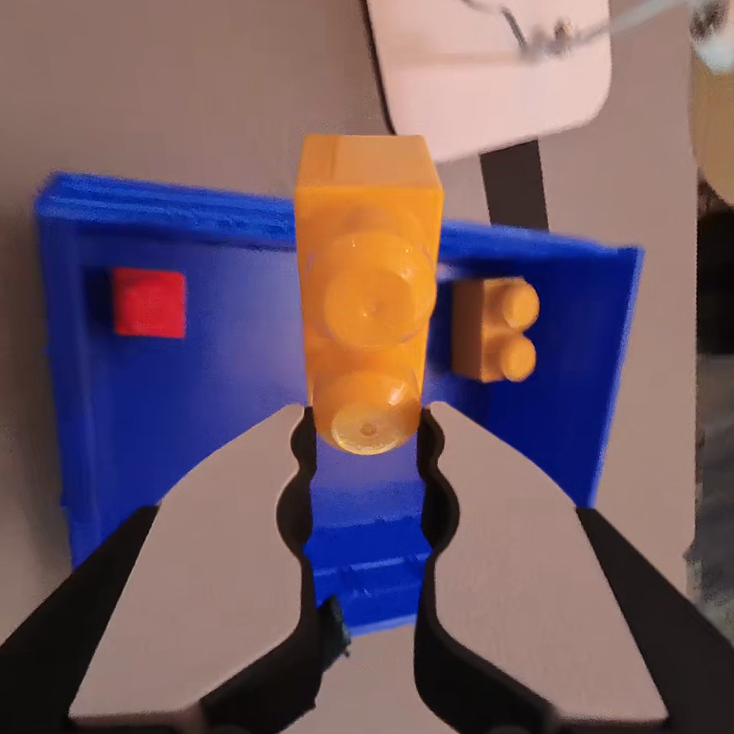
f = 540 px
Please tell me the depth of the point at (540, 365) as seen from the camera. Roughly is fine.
~365 millimeters

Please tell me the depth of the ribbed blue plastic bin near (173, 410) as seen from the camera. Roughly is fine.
~319 millimeters

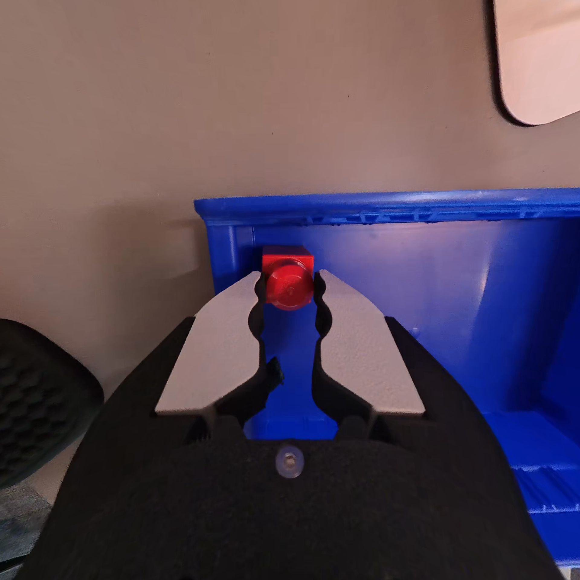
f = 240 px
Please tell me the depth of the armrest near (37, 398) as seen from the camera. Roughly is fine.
~199 millimeters

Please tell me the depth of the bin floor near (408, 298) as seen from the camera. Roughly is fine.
~198 millimeters

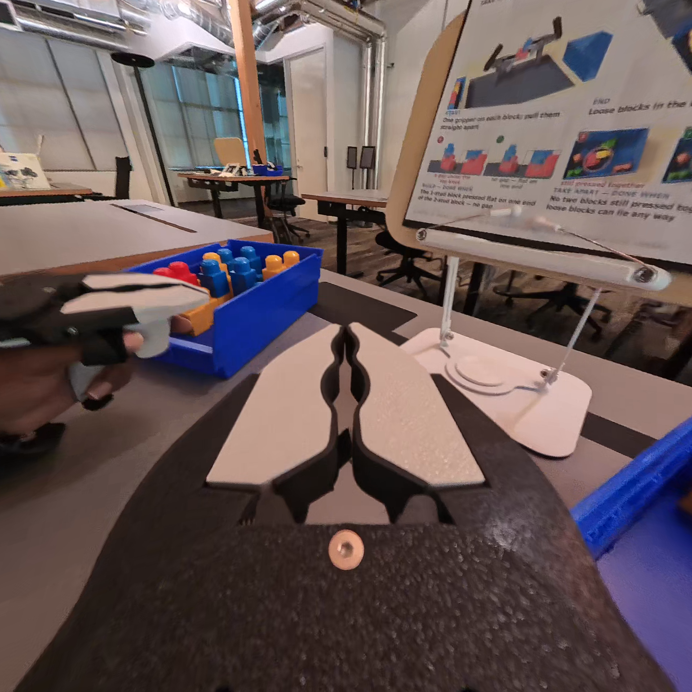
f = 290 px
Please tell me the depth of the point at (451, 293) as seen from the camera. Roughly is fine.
~389 millimeters

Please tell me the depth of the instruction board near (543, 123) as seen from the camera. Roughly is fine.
~259 millimeters

